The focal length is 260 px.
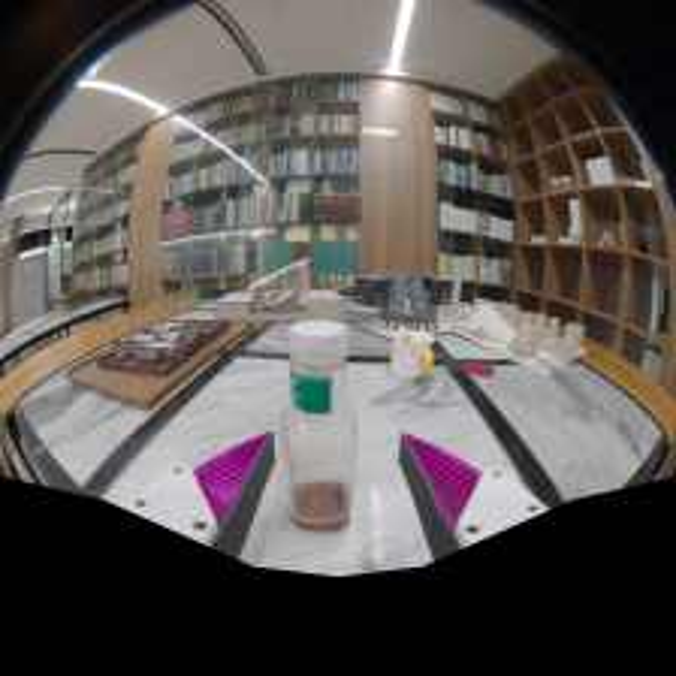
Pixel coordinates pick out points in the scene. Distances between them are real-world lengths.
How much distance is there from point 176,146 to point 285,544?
3.646m

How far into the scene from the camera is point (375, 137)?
79.12 inches

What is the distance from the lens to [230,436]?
0.358m

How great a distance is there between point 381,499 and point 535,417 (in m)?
0.353

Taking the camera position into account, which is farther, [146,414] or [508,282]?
[508,282]

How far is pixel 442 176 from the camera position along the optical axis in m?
2.098

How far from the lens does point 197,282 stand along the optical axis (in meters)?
2.523

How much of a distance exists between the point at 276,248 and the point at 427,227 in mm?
1462

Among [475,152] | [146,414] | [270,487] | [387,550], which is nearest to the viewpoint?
[387,550]

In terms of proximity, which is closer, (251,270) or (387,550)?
(387,550)

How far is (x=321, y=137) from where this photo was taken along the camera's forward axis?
205.3 centimetres

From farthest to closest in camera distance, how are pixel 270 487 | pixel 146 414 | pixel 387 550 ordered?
pixel 146 414 → pixel 270 487 → pixel 387 550

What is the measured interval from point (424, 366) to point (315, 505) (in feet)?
1.278

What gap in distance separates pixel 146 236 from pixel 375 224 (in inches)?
106.27

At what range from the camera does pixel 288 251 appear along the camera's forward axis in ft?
7.901

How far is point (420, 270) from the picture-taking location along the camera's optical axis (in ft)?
7.789

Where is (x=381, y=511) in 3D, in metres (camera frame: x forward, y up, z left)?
(0.241, -0.191, -0.048)

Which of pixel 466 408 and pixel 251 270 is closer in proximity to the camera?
pixel 466 408

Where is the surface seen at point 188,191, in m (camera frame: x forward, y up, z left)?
(2.235, 1.614, 1.663)

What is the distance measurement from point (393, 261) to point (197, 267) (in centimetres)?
204.2

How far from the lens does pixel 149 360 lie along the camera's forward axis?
49.1cm

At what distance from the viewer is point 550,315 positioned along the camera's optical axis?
6.167 ft

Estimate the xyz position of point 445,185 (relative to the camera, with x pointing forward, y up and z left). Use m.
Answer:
(2.166, 1.516, -1.067)
